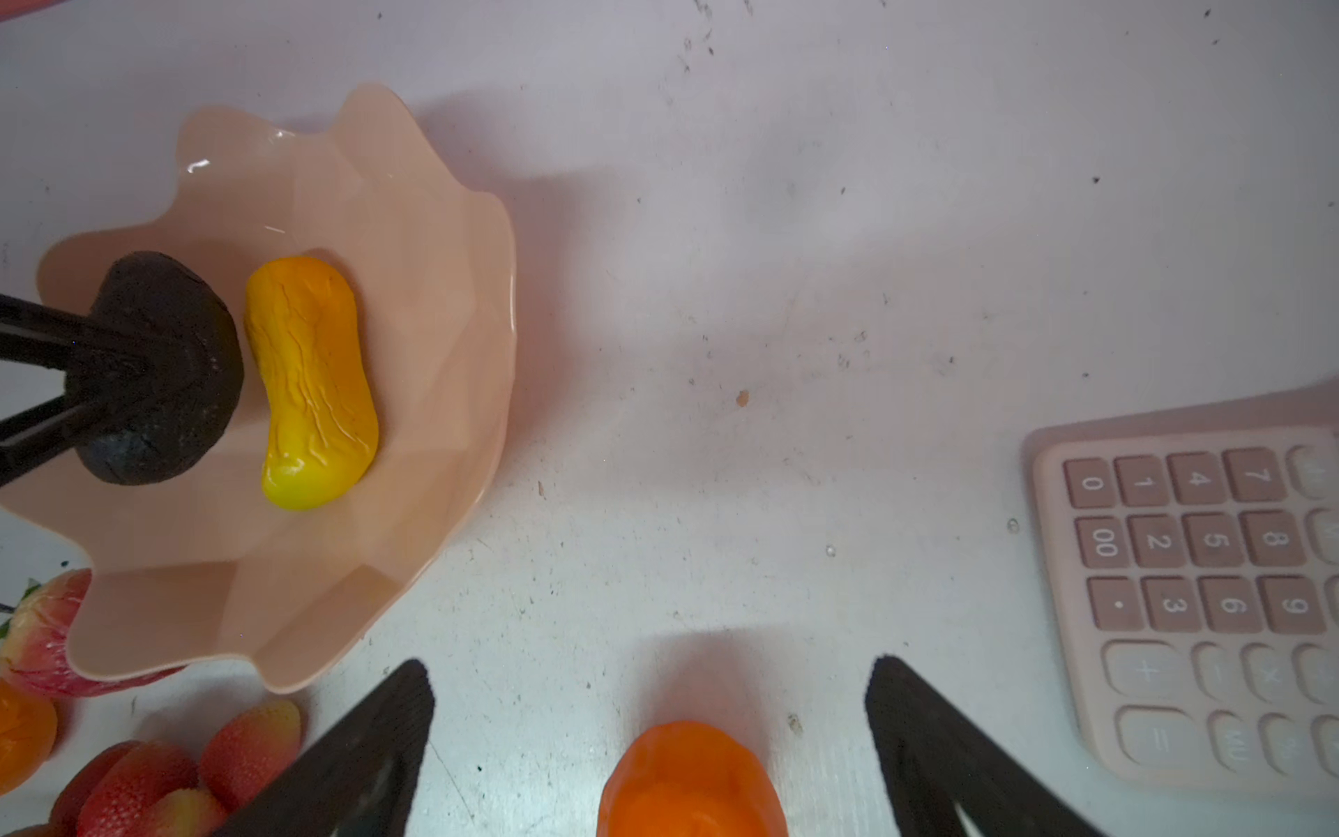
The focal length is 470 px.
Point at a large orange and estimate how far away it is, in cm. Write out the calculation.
Pixel: (687, 783)
Edges: (610, 778), (768, 778)
Apparent size = 768 − 610 = 158 px
Real size ≈ 5.7 cm
Distance = focal length × real size ÷ apparent size = 470 × 5.7 ÷ 158 = 17.0 cm
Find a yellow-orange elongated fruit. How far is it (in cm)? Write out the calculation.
Pixel: (312, 385)
Edges: (299, 256), (325, 503)
Apparent size = √((325 − 299)² + (503 − 256)²) = 248 px
Real size ≈ 11.5 cm
Distance = focal length × real size ÷ apparent size = 470 × 11.5 ÷ 248 = 21.8 cm
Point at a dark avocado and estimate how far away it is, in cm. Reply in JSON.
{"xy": [210, 342], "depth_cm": 21.2}
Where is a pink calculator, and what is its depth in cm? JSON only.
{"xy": [1197, 581], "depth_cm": 17.6}
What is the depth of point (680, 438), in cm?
23.3
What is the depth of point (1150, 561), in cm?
18.0
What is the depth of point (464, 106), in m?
0.29
